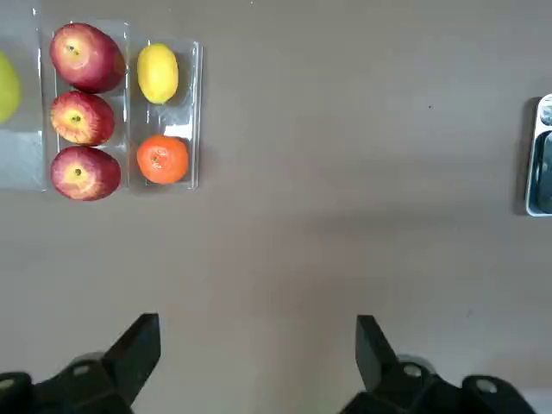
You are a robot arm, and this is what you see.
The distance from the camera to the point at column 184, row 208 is 0.588 meters.
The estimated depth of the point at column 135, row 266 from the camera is 0.602 meters.
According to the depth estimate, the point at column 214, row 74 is 0.550 meters from the camera.
